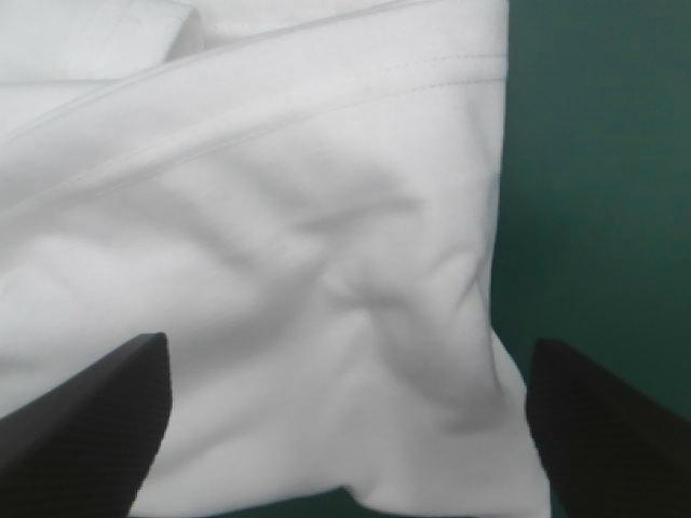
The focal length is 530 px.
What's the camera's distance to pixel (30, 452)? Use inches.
approx. 2.9 inches

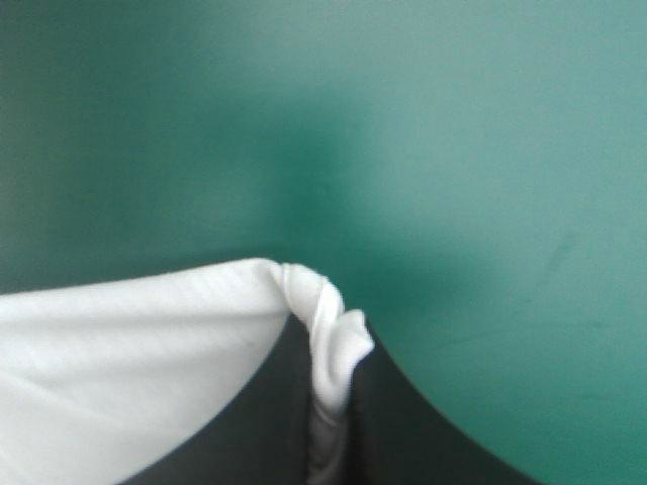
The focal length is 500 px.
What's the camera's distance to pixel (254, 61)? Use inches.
approx. 4.7 inches

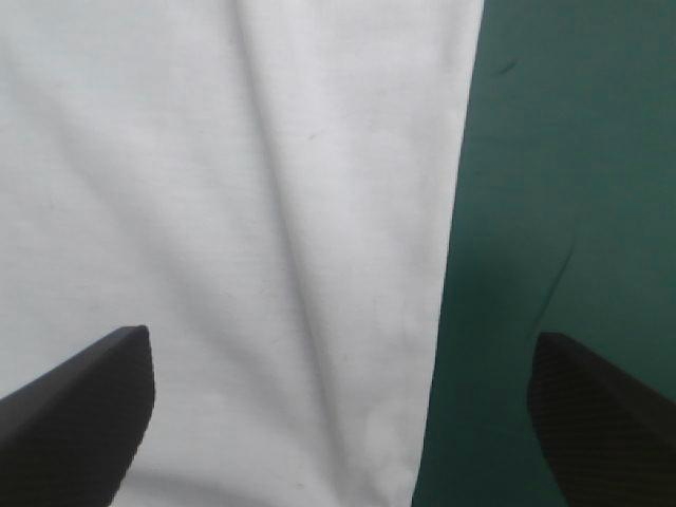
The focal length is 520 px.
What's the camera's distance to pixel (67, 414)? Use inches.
approx. 3.4 inches

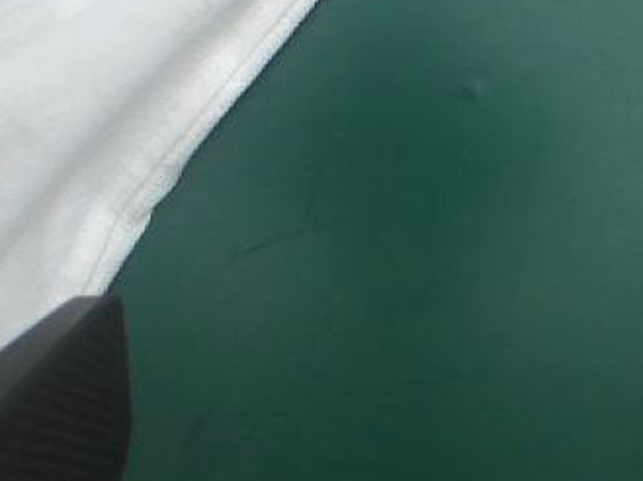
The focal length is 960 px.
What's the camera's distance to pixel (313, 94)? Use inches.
approx. 9.6 inches

